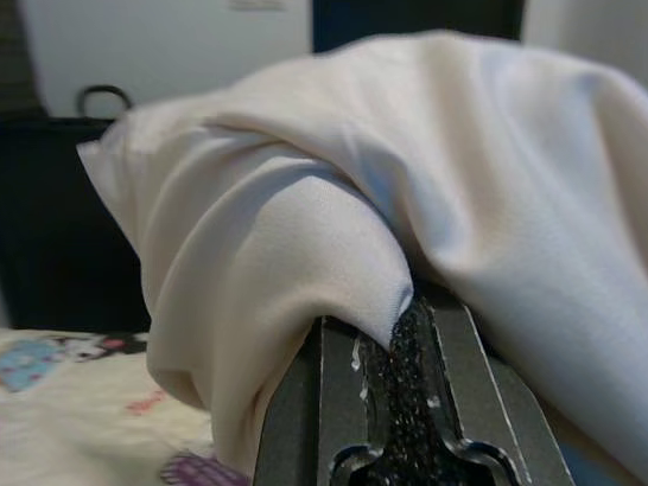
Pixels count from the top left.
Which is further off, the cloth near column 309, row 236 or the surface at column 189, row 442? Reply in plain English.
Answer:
Of the two, the cloth near column 309, row 236 and the surface at column 189, row 442, the farther is the surface at column 189, row 442.
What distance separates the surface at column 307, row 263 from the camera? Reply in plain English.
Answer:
The surface at column 307, row 263 lies at roughly 8.2 cm from the camera.
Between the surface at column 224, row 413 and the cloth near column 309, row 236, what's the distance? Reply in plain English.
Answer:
The segment joining the surface at column 224, row 413 and the cloth near column 309, row 236 has a length of 4.4 cm.
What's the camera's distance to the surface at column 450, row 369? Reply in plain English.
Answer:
Looking through the camera, the surface at column 450, row 369 is about 6.7 cm away.
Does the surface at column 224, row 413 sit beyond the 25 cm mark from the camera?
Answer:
No
